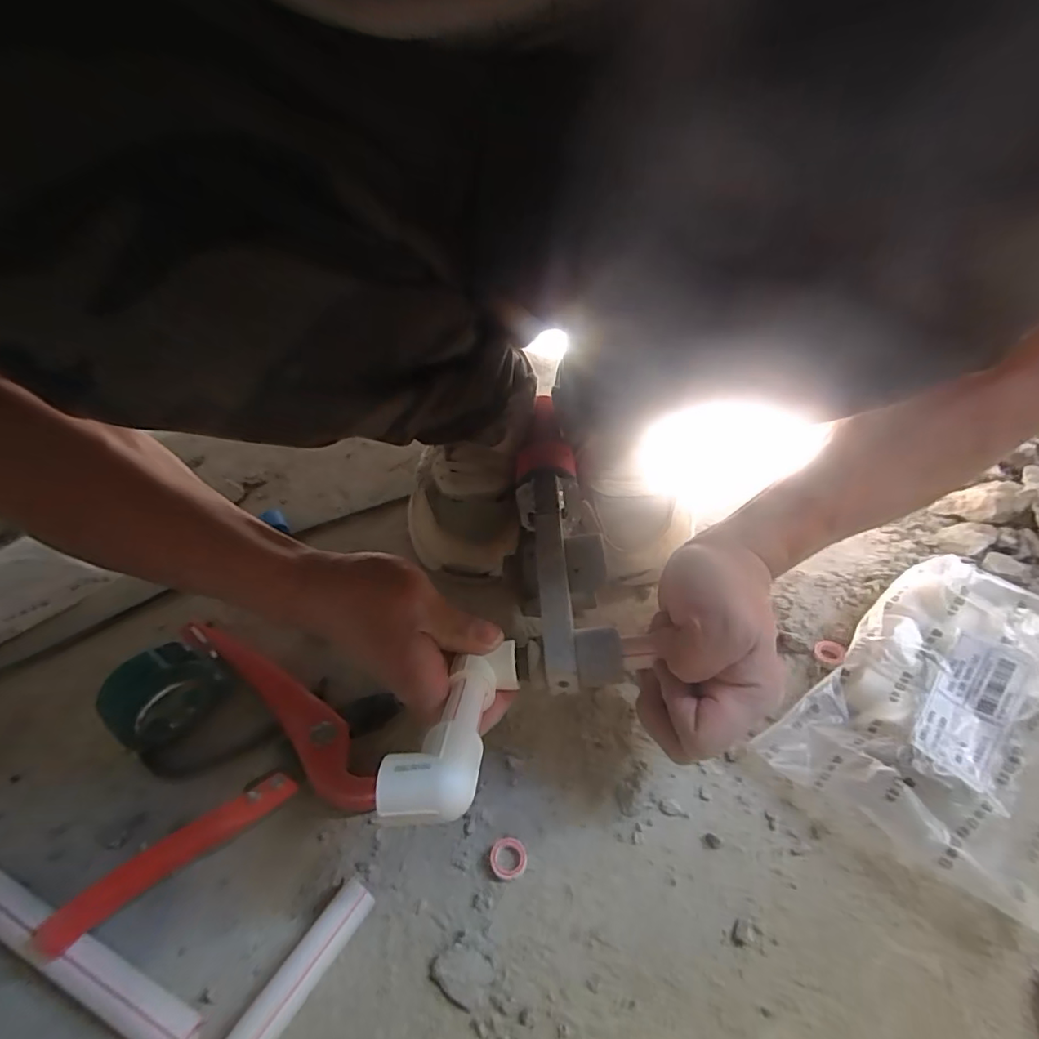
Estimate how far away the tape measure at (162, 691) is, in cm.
35.8
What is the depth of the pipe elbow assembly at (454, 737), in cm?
27.6
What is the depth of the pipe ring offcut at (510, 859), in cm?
31.2
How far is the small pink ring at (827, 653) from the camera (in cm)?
40.3
